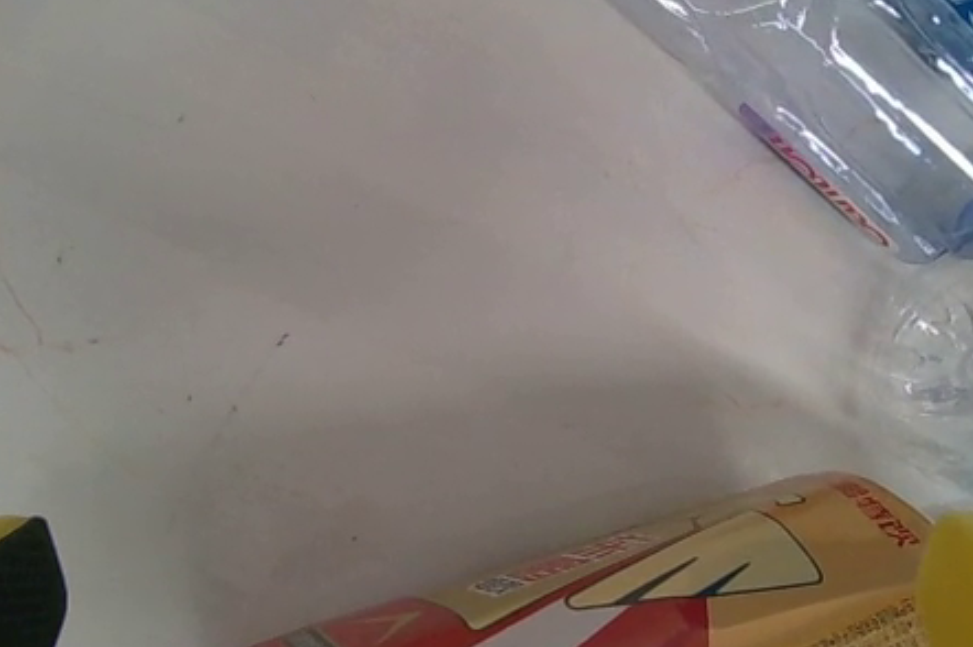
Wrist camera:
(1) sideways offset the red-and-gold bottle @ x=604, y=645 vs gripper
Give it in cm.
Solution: 2.0 to the right
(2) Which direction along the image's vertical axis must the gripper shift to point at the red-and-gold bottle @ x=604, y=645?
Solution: down
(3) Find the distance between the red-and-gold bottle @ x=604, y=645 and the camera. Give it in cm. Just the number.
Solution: 13.9
